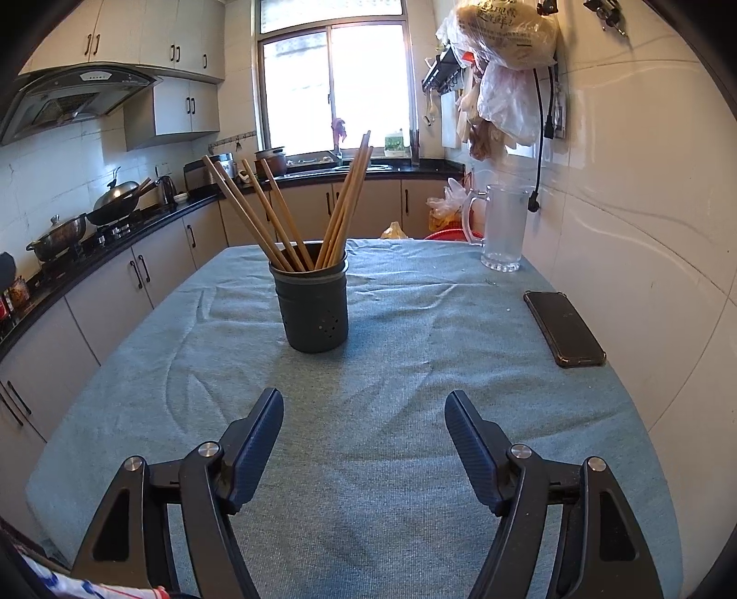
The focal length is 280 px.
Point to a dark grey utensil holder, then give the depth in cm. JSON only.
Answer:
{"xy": [316, 307], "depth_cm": 27.5}

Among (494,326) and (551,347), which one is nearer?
(551,347)

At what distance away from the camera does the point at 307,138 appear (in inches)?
69.19

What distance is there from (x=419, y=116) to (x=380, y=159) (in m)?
0.421

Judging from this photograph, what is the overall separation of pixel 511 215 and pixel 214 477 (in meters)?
0.512

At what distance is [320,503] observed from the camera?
0.169 m

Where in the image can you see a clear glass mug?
[502, 228]

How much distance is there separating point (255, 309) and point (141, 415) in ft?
0.724

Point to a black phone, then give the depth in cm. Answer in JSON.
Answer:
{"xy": [564, 327], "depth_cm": 30.5}

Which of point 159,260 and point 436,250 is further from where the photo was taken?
point 159,260

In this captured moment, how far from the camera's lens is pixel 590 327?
1.387 feet

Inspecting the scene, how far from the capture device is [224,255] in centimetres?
59.4

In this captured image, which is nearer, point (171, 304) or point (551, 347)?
point (551, 347)

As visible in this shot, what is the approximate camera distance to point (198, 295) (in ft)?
1.441

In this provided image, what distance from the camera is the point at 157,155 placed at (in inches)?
52.07

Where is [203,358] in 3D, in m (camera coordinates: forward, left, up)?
(0.303, 0.195, -0.049)

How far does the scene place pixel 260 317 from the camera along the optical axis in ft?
1.220

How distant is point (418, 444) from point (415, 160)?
185.1 centimetres

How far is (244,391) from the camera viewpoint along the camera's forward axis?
262 mm

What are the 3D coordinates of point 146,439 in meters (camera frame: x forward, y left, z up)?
(0.199, 0.215, -0.120)
